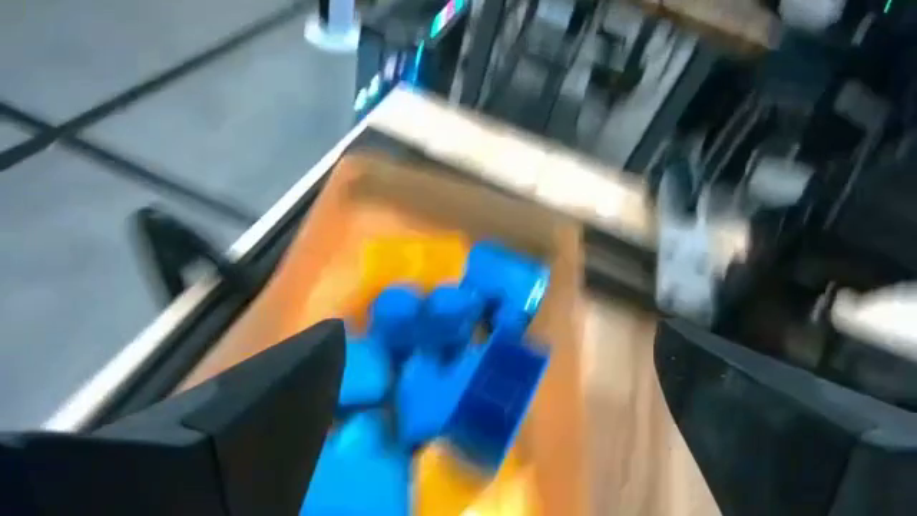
**If I wanted my jaws lined up with the small blue block located at (396, 306), how far would I slide sideways? Use meters.**
Left by 0.049 m.

**How far from the camera would you say the small blue block located at (396, 306) is? Use meters.**
~0.272 m.

